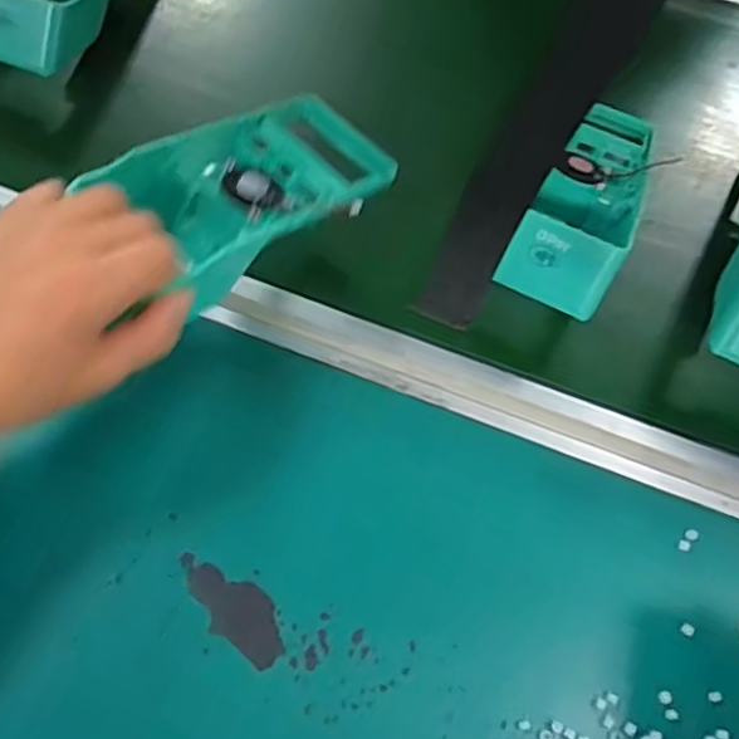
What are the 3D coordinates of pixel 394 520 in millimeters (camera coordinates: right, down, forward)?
(11, 76, 391)

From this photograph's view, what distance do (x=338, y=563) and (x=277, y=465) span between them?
2.31 inches

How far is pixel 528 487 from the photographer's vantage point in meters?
0.412

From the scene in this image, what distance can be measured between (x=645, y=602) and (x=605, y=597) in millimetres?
19

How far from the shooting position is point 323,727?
13.66 inches

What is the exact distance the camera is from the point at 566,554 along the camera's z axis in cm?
39.9

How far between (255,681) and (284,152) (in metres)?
0.271

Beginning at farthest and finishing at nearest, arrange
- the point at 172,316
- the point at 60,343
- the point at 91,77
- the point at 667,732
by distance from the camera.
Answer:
the point at 91,77, the point at 667,732, the point at 172,316, the point at 60,343

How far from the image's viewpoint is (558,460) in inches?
16.65

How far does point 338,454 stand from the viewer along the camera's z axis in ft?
1.315

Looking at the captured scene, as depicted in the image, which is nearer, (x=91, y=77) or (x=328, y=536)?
(x=328, y=536)

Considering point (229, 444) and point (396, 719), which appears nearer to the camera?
point (396, 719)

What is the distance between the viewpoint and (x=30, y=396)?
0.958 ft

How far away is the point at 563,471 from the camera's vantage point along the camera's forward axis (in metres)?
0.419

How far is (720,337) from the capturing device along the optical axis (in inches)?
17.61

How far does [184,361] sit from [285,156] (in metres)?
0.128

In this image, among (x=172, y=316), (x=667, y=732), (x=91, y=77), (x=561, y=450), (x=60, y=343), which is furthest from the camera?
(x=91, y=77)

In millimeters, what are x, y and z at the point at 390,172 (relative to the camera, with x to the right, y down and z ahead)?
(11, -113, 424)

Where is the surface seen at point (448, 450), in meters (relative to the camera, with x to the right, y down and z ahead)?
(0.041, 0.043, 0.413)

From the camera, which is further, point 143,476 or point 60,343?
point 143,476

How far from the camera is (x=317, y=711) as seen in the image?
34.9cm

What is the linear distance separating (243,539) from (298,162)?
0.205m

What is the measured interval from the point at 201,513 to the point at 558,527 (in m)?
0.183
